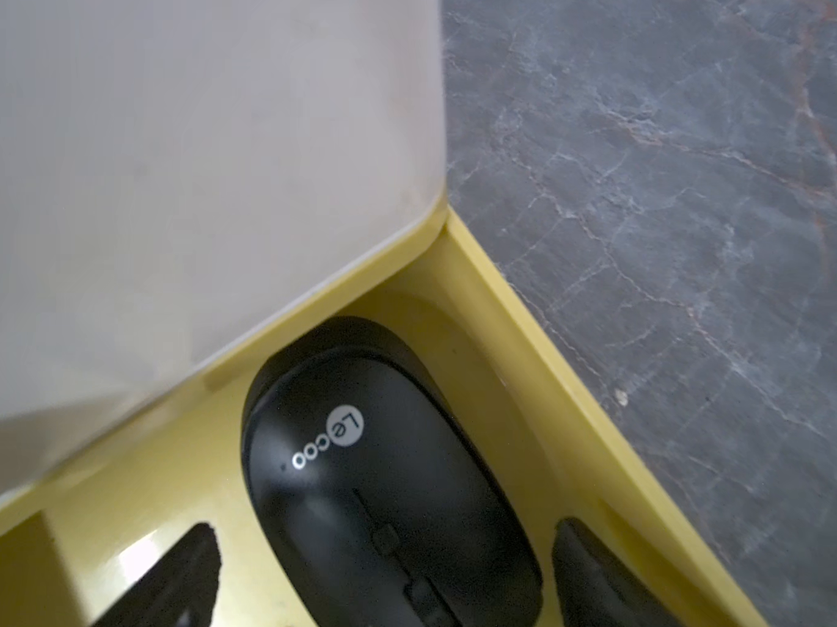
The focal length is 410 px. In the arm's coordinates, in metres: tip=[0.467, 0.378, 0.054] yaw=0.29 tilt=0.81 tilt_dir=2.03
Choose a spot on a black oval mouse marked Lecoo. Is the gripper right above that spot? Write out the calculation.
Black oval mouse marked Lecoo: at (382, 508)
Where the gripper would land: (378, 551)
Gap right in the image ≈ 0.000 m
Gap up in the image ≈ 0.008 m
Image right, in the arm's axes = (cos(yaw), sin(yaw)) = (cos(0.29), sin(0.29)) = (0.958, 0.286)
Image up, in the arm's axes = (-sin(yaw), cos(yaw)) = (-0.286, 0.958)
Move = gap right × image right + gap up × image up = 0.000 × (0.958, 0.286) + 0.008 × (-0.286, 0.958) = (-0.002, 0.008) m
Goal = tip + move = (0.467, 0.378) + (-0.002, 0.008) = (0.465, 0.386) m
Distance to move = √((-0.002)² + 0.008²) = 0.008 m
Lined up (within 0.02 m)? 0.008 < 0.02, so yes
